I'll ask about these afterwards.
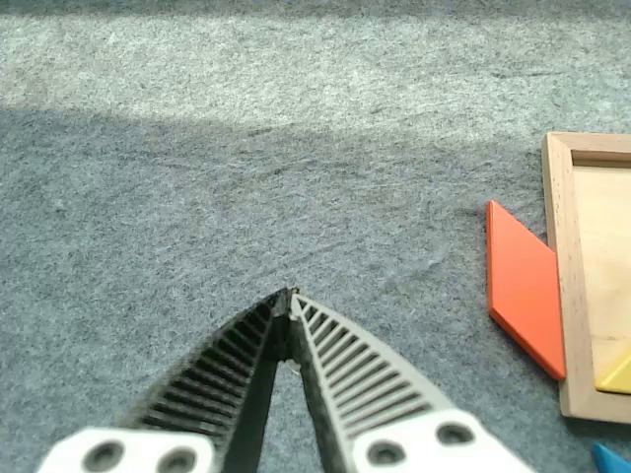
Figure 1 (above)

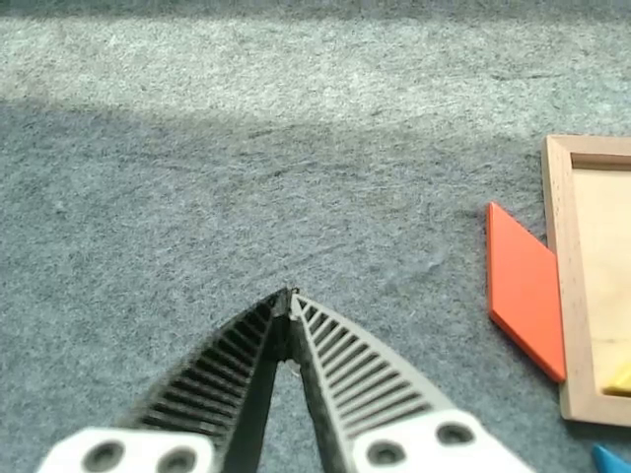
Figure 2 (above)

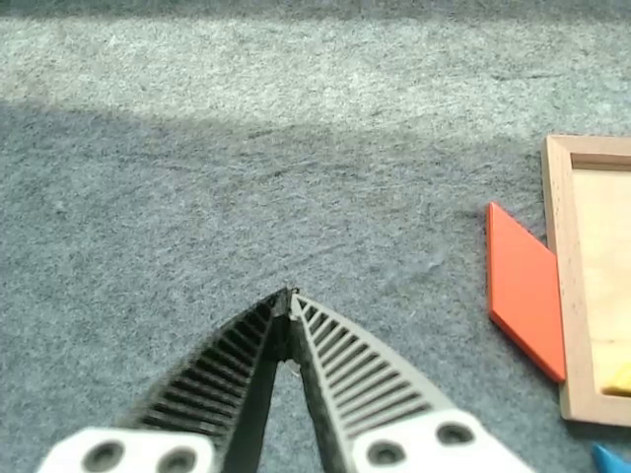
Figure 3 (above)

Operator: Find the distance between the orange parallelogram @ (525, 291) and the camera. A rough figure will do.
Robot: Somewhere near 7 in.
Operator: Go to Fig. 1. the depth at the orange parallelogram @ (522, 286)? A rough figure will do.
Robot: That's 7 in.
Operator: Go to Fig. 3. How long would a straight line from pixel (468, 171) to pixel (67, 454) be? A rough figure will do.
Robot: Roughly 7 in.
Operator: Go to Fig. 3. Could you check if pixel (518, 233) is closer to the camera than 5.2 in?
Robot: no
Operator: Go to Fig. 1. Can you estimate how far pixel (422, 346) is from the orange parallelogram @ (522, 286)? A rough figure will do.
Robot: Estimated: 2 in.
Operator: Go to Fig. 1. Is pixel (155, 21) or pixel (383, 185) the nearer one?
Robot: That's pixel (383, 185).
